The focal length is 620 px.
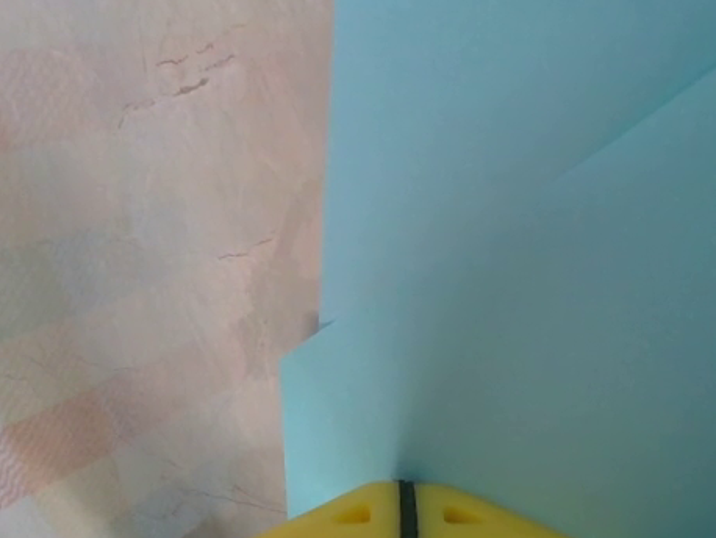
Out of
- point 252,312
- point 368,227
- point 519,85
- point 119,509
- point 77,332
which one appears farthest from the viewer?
point 119,509

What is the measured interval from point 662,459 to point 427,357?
0.031 m

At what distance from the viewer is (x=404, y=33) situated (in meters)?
0.067

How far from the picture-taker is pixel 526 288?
2.64 inches

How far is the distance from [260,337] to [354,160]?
4.3 cm

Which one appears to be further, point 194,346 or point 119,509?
point 119,509

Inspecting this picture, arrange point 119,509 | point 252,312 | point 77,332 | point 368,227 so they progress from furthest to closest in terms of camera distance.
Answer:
1. point 119,509
2. point 77,332
3. point 252,312
4. point 368,227

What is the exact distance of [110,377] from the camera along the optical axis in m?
0.167

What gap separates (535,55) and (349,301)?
0.143ft

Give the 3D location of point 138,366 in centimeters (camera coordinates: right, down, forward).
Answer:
(-5.3, 2.4, 15.1)

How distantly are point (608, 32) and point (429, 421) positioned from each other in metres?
0.055

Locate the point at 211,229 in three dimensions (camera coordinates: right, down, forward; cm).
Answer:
(-2.5, -0.7, 10.8)

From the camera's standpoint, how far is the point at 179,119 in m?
0.103

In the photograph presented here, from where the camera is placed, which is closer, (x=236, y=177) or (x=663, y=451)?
(x=663, y=451)

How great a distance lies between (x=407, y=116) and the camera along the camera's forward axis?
71mm

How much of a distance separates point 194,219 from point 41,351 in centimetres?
12.1

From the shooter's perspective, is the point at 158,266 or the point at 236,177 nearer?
the point at 236,177

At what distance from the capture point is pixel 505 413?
75mm

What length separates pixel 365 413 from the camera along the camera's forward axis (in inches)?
3.75

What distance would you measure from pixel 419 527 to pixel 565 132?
1.93 inches

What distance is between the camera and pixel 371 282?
84 mm

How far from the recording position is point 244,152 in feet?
0.309

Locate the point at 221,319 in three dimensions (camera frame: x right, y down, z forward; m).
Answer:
(-0.025, 0.009, 0.116)
